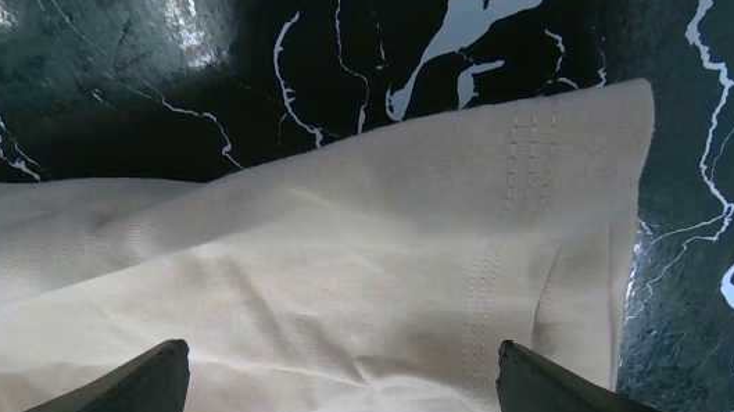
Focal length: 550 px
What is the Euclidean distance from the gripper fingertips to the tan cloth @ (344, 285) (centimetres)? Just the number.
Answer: 2.4
